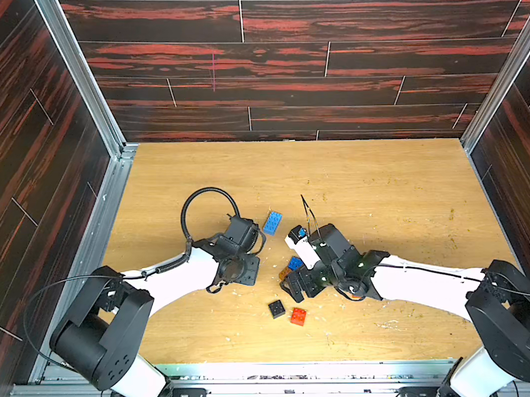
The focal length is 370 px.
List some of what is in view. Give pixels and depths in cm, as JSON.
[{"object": "red orange lego brick", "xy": [298, 317], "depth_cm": 85.7}, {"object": "black lego brick", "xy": [275, 308], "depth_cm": 87.1}]
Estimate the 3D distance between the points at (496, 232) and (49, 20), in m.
1.290
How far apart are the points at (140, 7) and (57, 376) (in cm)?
87.8
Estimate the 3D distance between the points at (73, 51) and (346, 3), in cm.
70.6
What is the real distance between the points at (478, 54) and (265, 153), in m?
0.672
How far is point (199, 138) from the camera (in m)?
1.239
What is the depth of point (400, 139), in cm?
125.8
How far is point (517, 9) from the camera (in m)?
0.901
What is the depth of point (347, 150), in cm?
121.4
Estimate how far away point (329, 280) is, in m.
0.743
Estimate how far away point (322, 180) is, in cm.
114.0
